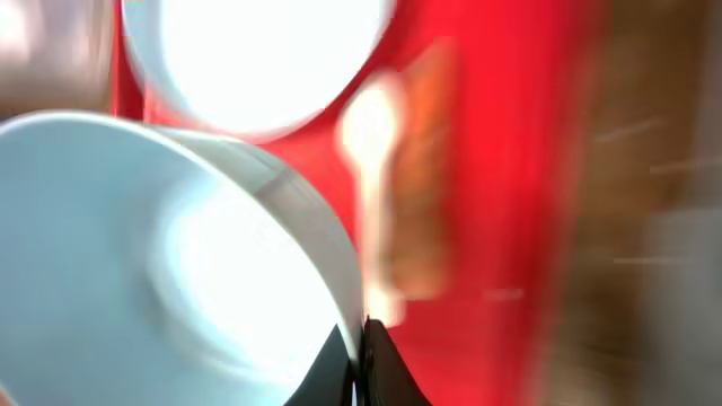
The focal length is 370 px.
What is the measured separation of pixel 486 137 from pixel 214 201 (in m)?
0.17

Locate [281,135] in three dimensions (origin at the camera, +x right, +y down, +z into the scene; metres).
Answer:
(-0.053, -0.047, 0.258)

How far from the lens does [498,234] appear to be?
0.755ft

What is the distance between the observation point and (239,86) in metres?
0.26

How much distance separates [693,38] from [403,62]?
161mm

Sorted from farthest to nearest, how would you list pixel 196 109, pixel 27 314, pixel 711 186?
pixel 196 109
pixel 711 186
pixel 27 314

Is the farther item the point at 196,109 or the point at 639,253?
the point at 196,109

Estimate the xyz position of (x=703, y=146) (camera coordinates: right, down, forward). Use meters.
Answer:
(0.195, -0.032, 0.204)

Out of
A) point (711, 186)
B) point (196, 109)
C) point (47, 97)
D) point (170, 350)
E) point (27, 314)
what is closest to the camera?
point (27, 314)

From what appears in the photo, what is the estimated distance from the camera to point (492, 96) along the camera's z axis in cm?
22.6

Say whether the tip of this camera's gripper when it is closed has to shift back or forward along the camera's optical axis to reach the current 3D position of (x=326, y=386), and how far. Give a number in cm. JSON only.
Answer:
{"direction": "back", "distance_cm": 3.5}

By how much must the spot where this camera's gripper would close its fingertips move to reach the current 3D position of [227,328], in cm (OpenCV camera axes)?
(-4.9, 1.3, 4.3)

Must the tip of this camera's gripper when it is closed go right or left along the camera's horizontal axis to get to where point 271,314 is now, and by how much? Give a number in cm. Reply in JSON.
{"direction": "left", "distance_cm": 3.1}

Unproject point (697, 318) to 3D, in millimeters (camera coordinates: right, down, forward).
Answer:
(170, 58, 182)

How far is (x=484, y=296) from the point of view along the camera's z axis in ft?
0.77

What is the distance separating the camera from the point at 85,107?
0.29m

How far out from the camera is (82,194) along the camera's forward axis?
0.378ft

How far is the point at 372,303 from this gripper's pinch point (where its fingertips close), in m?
0.15

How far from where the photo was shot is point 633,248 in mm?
215

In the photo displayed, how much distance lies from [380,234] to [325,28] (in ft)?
0.47

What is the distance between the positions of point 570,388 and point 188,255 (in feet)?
0.78

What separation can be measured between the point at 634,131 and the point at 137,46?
0.33 meters

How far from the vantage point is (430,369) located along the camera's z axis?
244mm

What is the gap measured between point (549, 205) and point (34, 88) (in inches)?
16.00

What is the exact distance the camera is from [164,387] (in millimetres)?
128

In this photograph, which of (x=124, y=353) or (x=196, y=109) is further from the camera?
(x=196, y=109)
